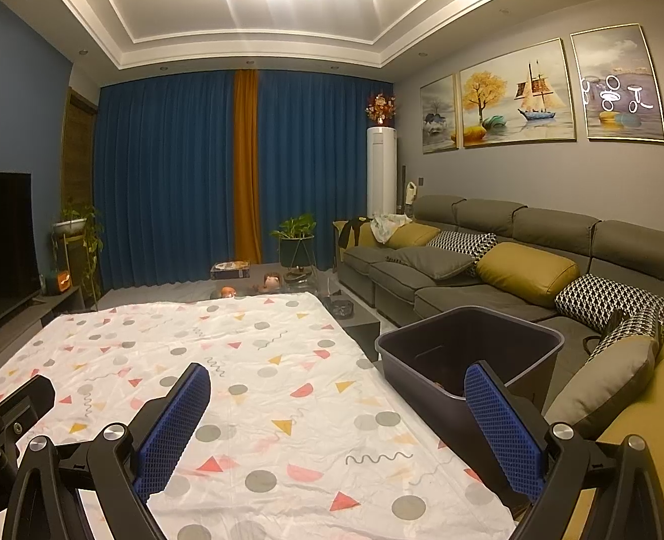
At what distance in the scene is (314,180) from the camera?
3446 mm

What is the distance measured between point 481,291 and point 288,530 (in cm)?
170.4

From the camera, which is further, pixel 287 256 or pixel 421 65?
pixel 421 65

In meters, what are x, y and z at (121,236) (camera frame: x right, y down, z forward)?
(-2.321, -0.392, 2.836)

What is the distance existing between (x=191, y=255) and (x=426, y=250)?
95.60 inches

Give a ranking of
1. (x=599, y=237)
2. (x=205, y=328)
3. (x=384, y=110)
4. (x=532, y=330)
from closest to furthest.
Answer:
(x=532, y=330) < (x=205, y=328) < (x=599, y=237) < (x=384, y=110)

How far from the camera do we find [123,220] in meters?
2.82

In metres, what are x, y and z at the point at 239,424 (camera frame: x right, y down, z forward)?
(-0.115, 0.187, 0.334)

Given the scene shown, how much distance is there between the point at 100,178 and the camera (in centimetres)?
262.1

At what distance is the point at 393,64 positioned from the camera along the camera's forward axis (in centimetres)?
286.8

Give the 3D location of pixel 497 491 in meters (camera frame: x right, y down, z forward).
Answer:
(0.170, 0.226, 0.225)

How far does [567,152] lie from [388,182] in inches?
82.74

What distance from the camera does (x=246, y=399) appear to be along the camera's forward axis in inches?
15.15

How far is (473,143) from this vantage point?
2.37 m

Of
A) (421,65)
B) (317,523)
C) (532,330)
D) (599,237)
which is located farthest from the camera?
(421,65)

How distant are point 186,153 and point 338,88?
1.90 m

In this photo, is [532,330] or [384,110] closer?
[532,330]

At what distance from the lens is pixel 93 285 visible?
6.584 feet

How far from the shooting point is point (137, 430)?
66 mm

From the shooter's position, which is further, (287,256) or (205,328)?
(287,256)

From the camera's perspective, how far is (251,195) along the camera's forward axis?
10.676 feet

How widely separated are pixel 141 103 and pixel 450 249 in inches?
135.95

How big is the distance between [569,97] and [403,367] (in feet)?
7.13
